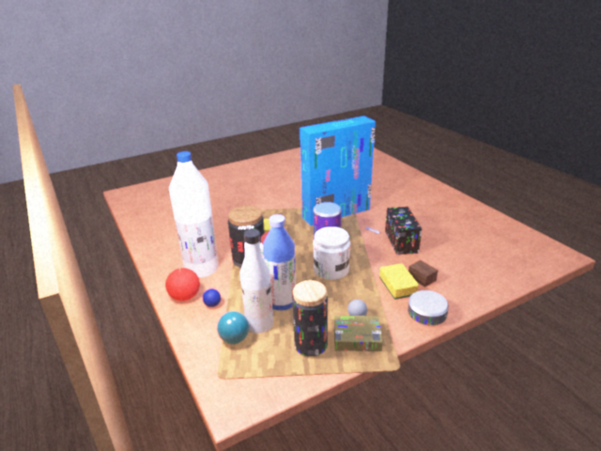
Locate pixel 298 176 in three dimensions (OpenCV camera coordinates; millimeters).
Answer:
(-8, -176, 1690)

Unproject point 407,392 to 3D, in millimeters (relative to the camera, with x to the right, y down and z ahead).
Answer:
(403, 629, 1782)

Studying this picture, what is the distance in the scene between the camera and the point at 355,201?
1.42 metres

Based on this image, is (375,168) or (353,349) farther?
(375,168)

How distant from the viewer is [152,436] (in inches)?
64.74

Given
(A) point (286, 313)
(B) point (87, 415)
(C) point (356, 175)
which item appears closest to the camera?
(B) point (87, 415)

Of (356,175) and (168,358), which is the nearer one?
(356,175)

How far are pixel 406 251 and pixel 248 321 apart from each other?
47.9 cm

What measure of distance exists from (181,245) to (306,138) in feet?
1.41

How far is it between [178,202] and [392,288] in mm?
529

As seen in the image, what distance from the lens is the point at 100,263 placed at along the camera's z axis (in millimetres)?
2564

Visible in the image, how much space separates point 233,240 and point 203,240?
75 millimetres

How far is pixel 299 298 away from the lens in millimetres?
873

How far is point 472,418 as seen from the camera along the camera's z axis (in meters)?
1.68

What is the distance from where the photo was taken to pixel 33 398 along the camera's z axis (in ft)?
5.89

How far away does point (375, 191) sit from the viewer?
1.57m

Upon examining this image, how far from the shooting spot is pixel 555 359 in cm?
190.6
